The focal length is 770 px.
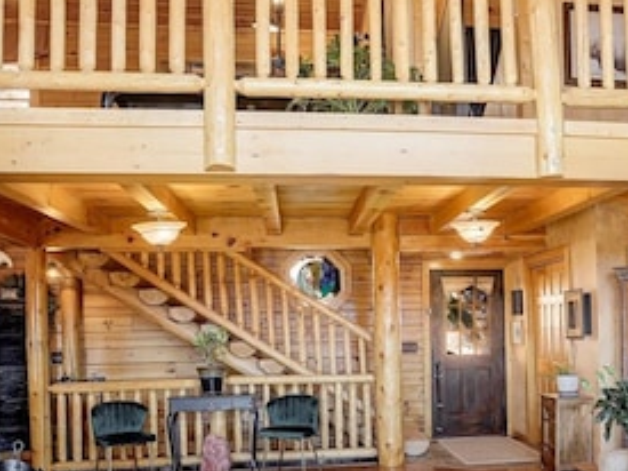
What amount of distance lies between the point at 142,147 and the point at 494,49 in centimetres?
282

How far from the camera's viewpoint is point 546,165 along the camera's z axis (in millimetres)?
3949

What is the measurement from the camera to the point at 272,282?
27.0ft

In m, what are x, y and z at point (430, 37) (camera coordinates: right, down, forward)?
(0.61, -0.99, 4.00)

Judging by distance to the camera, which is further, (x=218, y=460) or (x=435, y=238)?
(x=435, y=238)

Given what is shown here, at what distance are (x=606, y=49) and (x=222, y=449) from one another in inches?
185

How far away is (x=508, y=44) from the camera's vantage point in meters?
4.44

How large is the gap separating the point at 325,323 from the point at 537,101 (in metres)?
5.23

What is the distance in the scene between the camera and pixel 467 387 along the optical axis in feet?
29.4

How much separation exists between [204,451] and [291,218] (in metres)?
2.67

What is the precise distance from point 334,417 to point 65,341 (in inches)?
118

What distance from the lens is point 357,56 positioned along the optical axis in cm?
451

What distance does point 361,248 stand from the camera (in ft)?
26.6

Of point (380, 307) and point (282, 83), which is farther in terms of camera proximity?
point (380, 307)

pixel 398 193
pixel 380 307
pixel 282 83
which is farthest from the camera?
pixel 380 307

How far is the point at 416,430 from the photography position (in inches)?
343

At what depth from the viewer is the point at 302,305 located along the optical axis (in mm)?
8281

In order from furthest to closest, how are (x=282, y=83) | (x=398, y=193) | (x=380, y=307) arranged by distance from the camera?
(x=380, y=307) > (x=398, y=193) > (x=282, y=83)

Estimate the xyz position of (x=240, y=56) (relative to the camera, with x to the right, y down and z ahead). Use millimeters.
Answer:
(-753, -1942, 9072)

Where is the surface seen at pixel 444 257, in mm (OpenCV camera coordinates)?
(1537, 261, 8921)

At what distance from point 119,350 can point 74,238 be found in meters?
1.65

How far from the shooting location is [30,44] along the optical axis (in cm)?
408

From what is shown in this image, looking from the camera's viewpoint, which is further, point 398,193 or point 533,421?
point 533,421
